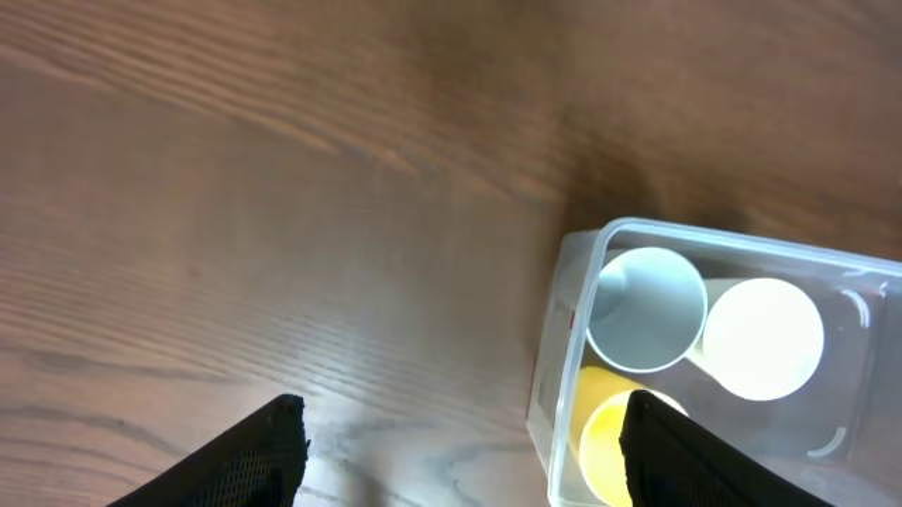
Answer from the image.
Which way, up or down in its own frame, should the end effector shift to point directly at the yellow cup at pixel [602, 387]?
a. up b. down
b.
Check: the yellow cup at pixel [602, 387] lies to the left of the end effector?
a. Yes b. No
b.
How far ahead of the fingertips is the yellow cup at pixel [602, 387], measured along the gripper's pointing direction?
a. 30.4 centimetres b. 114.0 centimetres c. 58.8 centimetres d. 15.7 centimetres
d.
